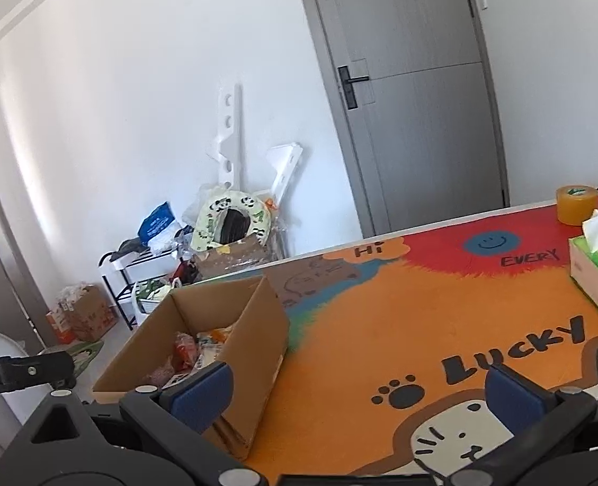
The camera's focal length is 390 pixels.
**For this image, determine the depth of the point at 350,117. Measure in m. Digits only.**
1.94

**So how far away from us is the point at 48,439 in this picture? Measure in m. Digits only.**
0.07

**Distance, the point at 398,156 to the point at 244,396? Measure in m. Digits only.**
1.83

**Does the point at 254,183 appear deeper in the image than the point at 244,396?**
yep

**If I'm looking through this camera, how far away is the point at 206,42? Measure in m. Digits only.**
1.88

